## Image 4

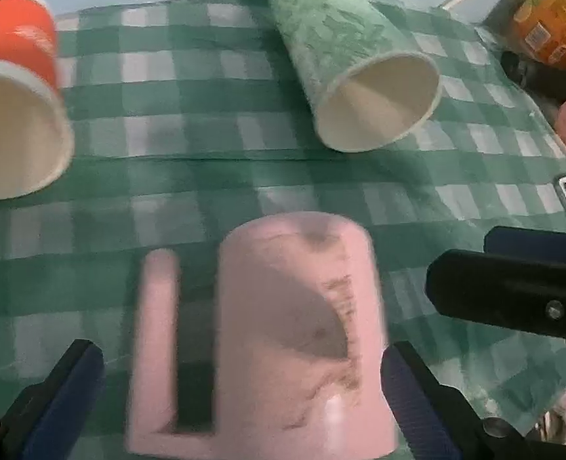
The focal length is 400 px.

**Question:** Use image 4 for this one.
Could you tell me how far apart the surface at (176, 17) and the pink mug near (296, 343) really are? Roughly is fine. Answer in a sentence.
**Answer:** The actual distance between the surface at (176, 17) and the pink mug near (296, 343) is close to 26 centimetres.

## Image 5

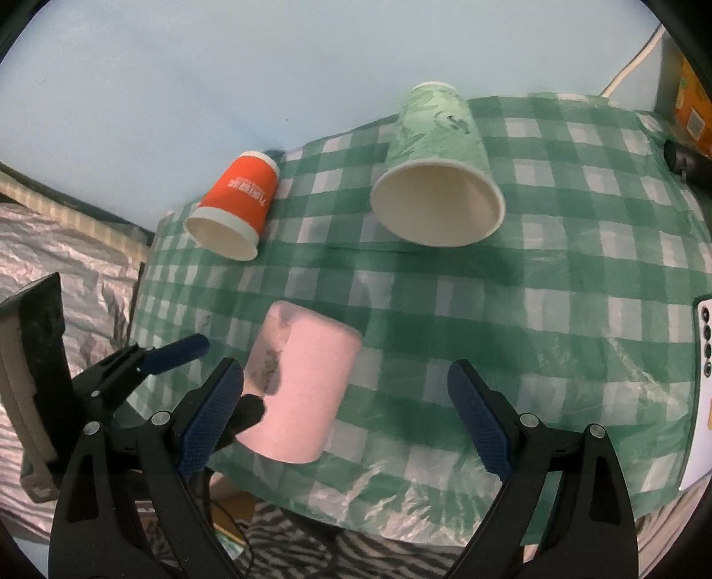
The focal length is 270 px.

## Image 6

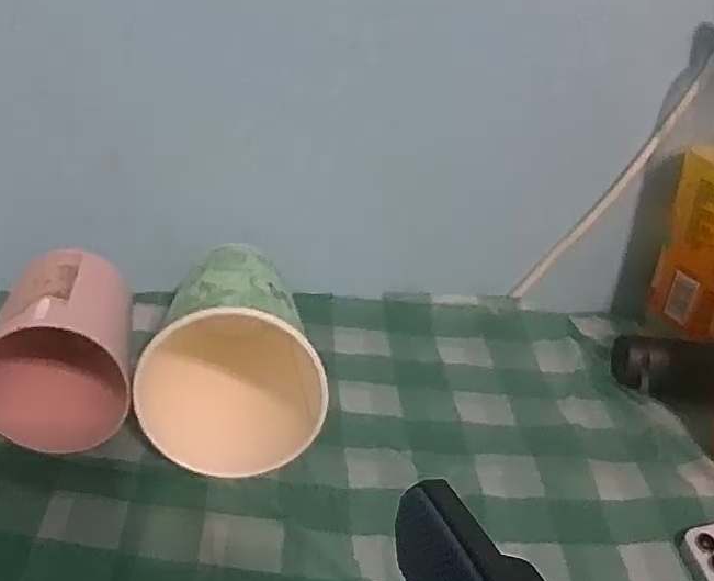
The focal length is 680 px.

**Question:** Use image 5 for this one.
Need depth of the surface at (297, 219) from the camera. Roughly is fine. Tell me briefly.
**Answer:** The surface at (297, 219) is at a depth of 28 centimetres.

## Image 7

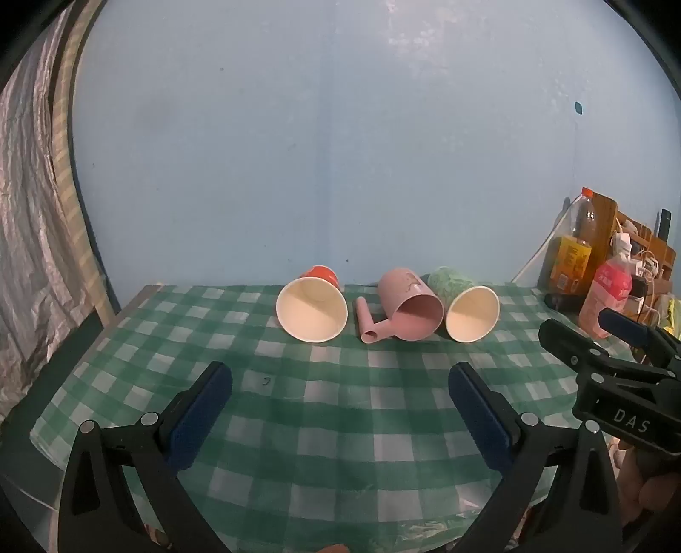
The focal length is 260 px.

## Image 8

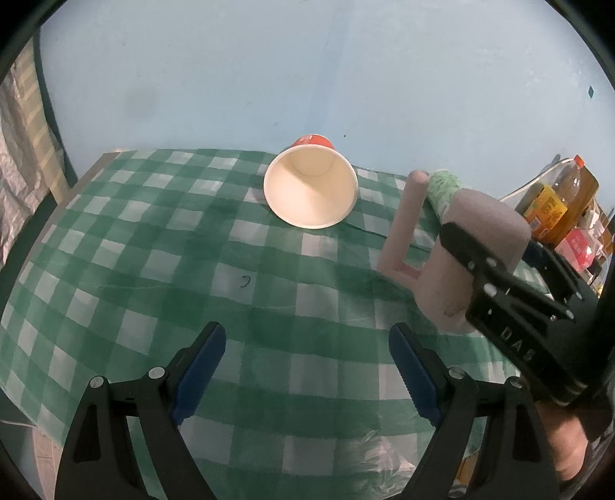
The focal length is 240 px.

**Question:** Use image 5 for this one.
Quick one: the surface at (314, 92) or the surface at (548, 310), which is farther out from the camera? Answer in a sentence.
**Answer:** Looking at the surface at (548, 310) and the surface at (314, 92), the one further back is the surface at (314, 92).

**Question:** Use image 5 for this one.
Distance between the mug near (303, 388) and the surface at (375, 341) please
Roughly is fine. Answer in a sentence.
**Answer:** In the real scene, the mug near (303, 388) and the surface at (375, 341) are separated by 7 centimetres, point to point.

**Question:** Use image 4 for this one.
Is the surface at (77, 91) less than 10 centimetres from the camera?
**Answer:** no

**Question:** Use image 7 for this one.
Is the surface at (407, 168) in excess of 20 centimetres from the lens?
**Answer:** yes

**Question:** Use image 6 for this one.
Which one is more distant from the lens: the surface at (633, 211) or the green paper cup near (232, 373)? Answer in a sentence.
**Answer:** Of the surface at (633, 211) and the green paper cup near (232, 373), the more distant from the viewpoint is the surface at (633, 211).

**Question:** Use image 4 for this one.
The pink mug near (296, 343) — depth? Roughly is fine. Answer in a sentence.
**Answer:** The camera is separated from the pink mug near (296, 343) by 13 centimetres.

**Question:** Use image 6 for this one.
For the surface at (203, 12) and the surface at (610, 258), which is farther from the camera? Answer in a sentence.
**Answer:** Between the surface at (610, 258) and the surface at (203, 12), the one that lies farther from the camera is the surface at (610, 258).

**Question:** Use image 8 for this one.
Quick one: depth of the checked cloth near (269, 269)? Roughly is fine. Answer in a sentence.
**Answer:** From where the picture was taken, the checked cloth near (269, 269) is about 20 centimetres away.

